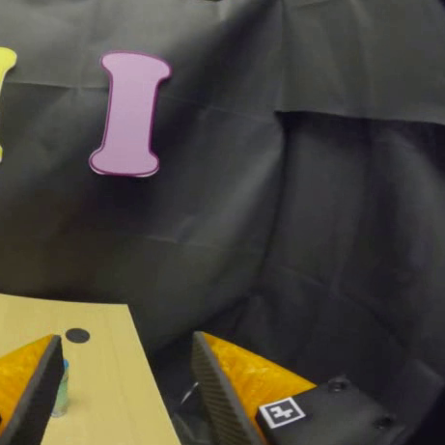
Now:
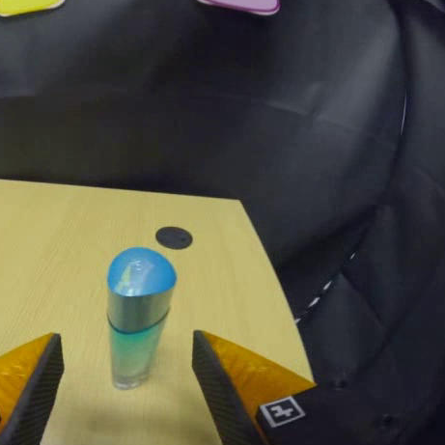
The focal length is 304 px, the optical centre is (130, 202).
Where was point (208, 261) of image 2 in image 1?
[100, 353]
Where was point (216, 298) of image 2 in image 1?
[107, 382]
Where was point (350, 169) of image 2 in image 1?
[217, 276]
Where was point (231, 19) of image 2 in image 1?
[121, 178]
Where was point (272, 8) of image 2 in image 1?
[152, 169]
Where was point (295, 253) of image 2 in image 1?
[179, 337]
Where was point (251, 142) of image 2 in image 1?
[133, 265]
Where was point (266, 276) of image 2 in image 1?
[140, 359]
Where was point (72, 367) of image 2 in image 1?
hidden
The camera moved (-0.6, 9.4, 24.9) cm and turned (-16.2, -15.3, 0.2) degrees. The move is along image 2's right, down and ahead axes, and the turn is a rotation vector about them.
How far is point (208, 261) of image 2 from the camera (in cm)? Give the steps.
Match in image 1: (100, 353)
Lens distortion: too large to triangulate
Estimated depth ≈ 42.6 cm
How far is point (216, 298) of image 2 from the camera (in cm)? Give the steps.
Match in image 1: (107, 382)
Lens distortion: too large to triangulate
Estimated depth ≈ 35.8 cm
